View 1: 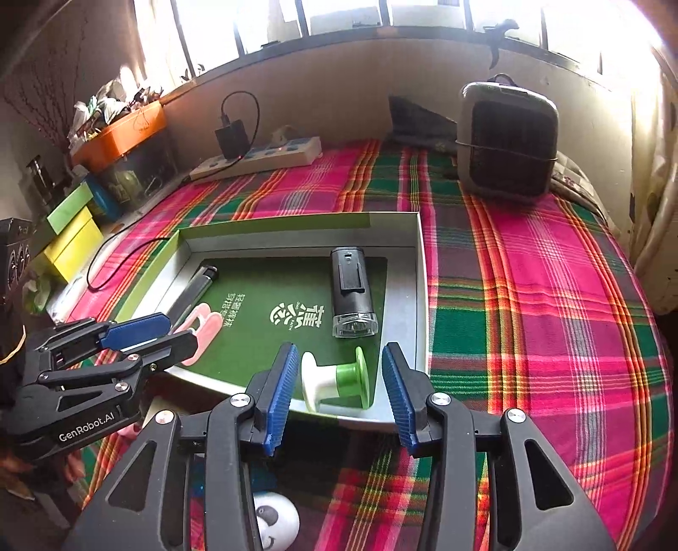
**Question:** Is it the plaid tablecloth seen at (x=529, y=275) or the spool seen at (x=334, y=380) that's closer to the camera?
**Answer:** spool

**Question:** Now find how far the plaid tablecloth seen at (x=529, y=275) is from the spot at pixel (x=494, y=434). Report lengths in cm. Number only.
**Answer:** 16.5

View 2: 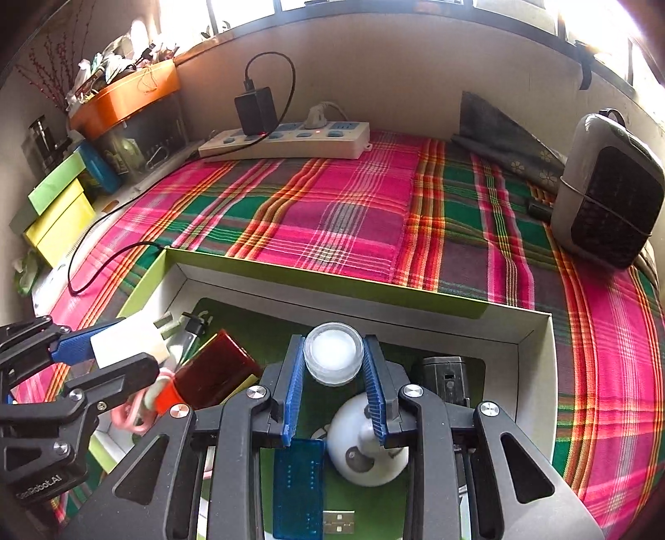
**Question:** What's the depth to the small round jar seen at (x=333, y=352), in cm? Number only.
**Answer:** 11.0

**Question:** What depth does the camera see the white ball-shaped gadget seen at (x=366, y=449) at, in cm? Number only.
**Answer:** 8.3

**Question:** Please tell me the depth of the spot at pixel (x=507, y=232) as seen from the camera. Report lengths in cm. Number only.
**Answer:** 18.0

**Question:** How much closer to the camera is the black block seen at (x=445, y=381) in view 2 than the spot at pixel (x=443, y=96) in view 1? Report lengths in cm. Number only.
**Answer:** 22.1

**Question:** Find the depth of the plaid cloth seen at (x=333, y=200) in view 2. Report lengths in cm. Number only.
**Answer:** 22.0

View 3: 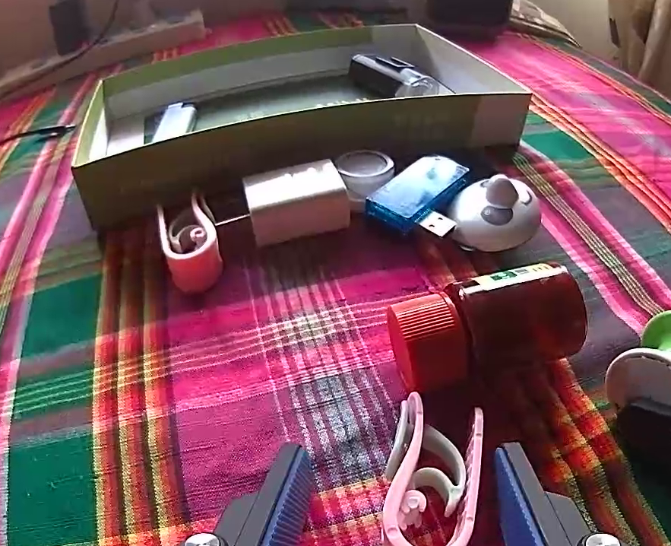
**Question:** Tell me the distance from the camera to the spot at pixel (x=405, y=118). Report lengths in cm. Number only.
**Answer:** 22.2

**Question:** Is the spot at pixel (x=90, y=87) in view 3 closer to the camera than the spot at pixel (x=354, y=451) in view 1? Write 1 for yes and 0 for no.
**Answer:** 0

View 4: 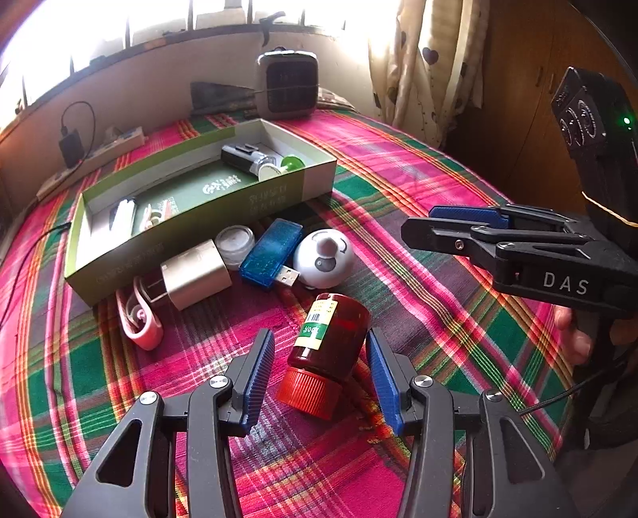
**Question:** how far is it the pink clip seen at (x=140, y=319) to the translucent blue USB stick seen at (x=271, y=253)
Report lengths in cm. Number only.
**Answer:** 9.4

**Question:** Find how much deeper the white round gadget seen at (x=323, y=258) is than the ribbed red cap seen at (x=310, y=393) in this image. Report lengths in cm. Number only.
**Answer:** 5.7

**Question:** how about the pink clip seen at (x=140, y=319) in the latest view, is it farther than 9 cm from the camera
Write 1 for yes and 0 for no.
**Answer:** 1

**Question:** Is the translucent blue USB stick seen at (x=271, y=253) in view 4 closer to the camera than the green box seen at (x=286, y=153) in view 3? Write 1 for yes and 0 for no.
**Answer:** 1

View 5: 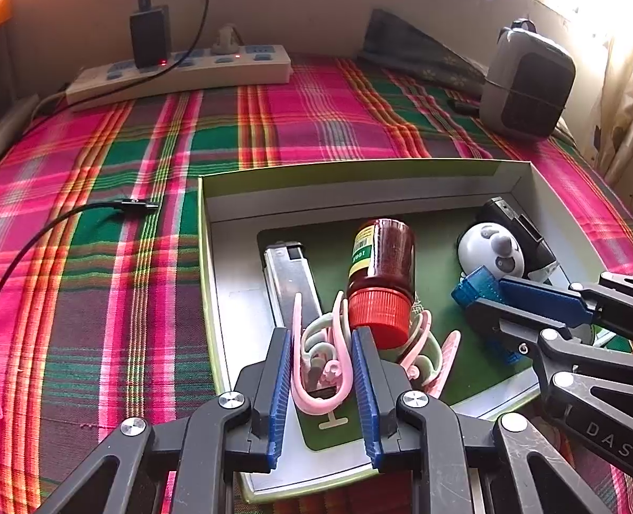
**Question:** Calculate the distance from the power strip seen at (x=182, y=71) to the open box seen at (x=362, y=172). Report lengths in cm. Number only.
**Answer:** 23.4

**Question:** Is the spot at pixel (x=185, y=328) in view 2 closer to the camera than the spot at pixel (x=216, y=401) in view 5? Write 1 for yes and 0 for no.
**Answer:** 0

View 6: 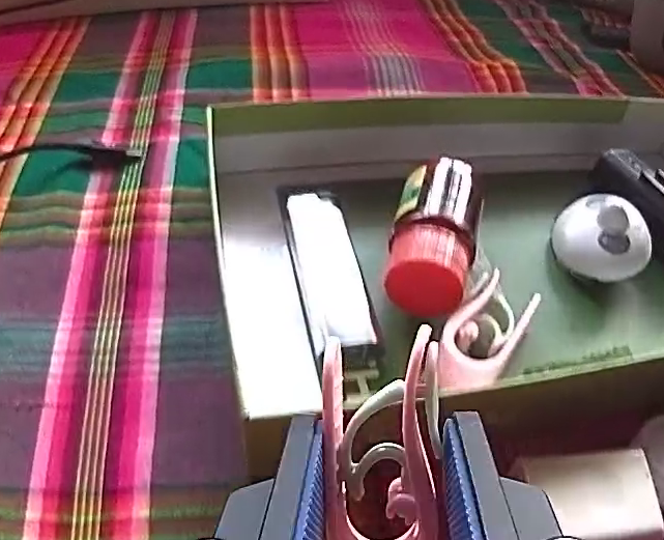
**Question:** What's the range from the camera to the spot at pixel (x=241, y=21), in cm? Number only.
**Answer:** 39.3

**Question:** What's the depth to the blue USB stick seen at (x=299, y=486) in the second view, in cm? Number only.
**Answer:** 8.0

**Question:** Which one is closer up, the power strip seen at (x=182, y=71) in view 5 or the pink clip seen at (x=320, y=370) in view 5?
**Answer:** pink clip

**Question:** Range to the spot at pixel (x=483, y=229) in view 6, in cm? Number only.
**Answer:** 25.9

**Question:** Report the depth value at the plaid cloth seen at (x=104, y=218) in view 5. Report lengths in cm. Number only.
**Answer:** 17.3

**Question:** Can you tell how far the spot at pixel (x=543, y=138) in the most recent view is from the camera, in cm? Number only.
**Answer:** 29.1

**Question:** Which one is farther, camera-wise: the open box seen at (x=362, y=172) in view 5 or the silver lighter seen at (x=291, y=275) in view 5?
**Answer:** open box

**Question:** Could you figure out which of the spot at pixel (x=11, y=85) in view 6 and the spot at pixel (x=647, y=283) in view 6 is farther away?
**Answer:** spot at pixel (x=11, y=85) in view 6

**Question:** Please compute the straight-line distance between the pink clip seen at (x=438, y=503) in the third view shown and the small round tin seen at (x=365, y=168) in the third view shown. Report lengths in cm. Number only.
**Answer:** 14.0

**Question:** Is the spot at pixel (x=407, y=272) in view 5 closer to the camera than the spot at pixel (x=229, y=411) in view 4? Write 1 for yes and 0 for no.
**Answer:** 0

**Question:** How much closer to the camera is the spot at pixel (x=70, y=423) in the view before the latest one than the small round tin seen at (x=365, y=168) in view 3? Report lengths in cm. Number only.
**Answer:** 9.8

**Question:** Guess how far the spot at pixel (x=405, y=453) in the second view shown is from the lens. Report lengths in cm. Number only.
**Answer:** 8.0

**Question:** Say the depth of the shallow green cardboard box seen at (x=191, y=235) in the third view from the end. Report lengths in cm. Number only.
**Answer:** 15.7

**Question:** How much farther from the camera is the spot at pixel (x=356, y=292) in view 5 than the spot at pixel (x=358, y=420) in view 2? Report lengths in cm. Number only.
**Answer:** 4.4

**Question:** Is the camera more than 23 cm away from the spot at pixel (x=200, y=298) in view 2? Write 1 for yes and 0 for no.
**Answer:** 0

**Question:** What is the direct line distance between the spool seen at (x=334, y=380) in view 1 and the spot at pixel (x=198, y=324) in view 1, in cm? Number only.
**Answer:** 11.8

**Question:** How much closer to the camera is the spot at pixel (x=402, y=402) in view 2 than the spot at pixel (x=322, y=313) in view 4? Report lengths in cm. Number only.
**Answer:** 3.4

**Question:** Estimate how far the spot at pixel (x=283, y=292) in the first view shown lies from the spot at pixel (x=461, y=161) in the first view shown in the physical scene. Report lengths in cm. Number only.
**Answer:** 23.3

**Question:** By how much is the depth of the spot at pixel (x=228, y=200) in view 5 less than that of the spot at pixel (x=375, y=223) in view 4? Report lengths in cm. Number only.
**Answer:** 3.2

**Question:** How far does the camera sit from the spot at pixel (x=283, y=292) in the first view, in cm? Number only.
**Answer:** 19.9

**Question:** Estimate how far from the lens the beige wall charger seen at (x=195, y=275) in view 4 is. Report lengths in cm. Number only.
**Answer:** 13.1

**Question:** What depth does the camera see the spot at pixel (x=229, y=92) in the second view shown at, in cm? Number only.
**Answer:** 34.7

